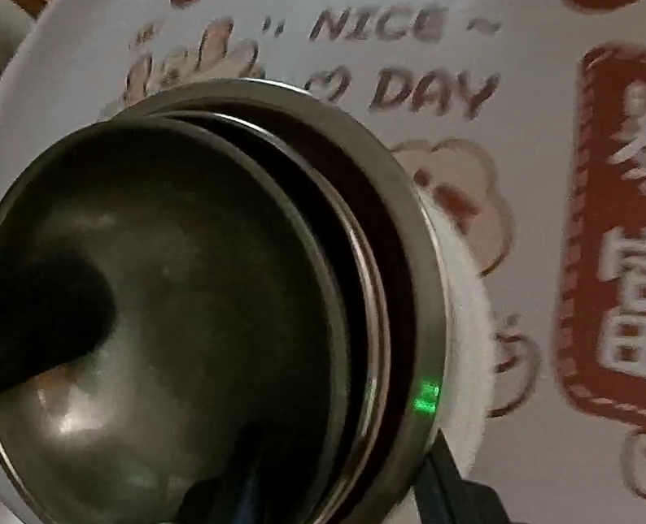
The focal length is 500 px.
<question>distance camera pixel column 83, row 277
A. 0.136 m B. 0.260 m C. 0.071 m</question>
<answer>A.</answer>
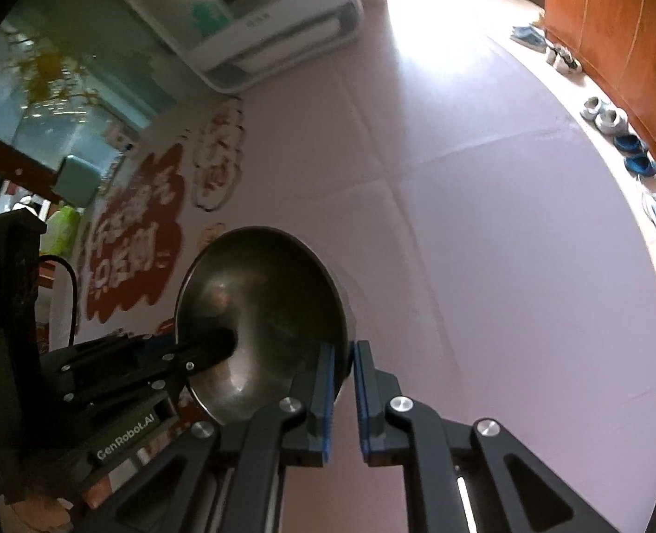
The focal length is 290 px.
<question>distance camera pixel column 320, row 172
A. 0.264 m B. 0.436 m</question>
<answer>A.</answer>
